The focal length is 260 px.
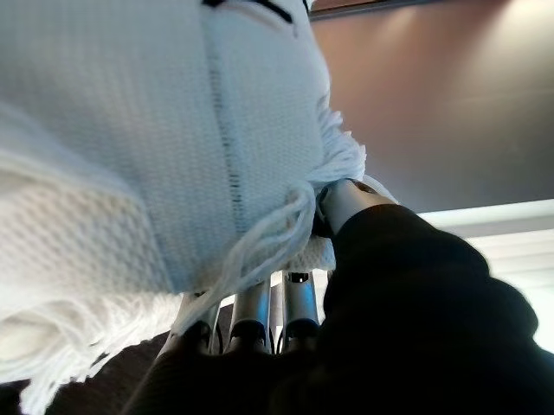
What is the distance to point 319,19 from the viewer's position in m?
0.93

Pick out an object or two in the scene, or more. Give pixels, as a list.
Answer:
- cushion (147, 130)
